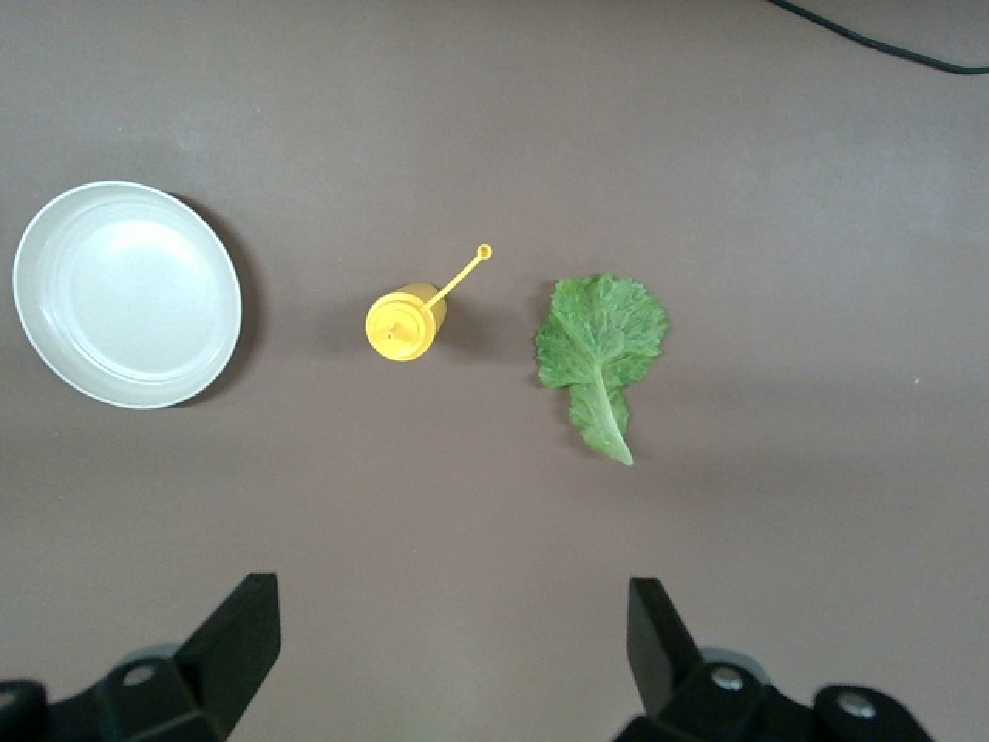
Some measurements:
Operator: If I exchange the positions of the yellow squeeze bottle seen at <405, 323> and the ruffled green lettuce leaf seen at <600, 343>, which way does the yellow squeeze bottle seen at <405, 323> travel in this photo, right or left?
Robot: right
Operator: Does moving the ruffled green lettuce leaf seen at <600, 343> rightward, as the camera sees it, eat into the gap between it and the yellow squeeze bottle seen at <405, 323>?
Robot: no
